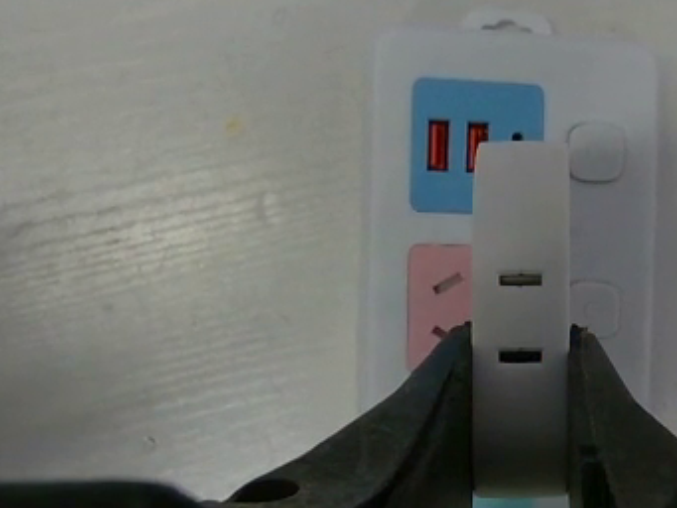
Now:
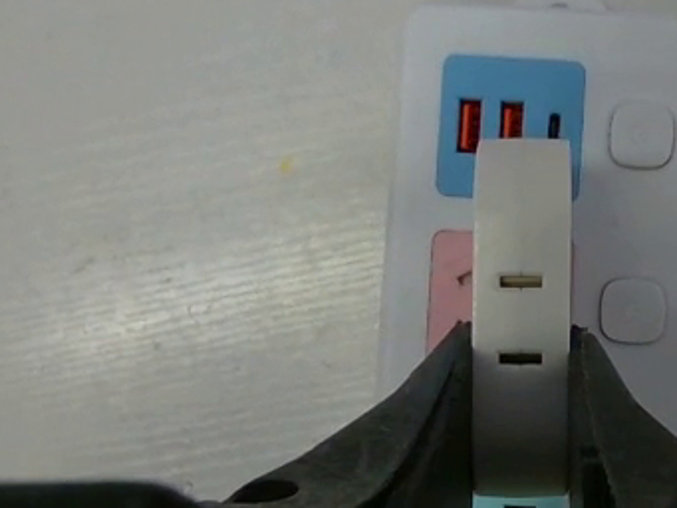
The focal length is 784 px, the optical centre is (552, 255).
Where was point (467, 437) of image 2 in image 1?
on the gripper
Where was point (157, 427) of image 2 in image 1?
[114, 386]
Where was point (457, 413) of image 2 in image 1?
on the gripper
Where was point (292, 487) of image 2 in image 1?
on the gripper
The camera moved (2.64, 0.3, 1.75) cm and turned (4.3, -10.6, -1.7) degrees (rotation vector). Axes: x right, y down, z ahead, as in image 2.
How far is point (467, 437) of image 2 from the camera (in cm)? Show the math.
Same point in image 1: it moves with the camera, so can't triangulate
Depth ≈ 12.8 cm
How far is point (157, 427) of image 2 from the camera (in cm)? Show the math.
Same point in image 1: (114, 386)
Lens distortion: small
Without the rotation = (114, 386) rotated by (-4.3, 10.6, 1.7) degrees = (280, 424)
Parallax in x = 280 − 157 = 123 px
Pixels from centre = 280 − 552 = -272 px
Depth = (focal length × move right − pixels from centre × move ahead) ÷ parallax = (784 × 2.64 − (-272) × 1.75) ÷ 123 = (2069.76 − (-476)) ÷ 123 = 2545.76 ÷ 123 = 20.7 cm
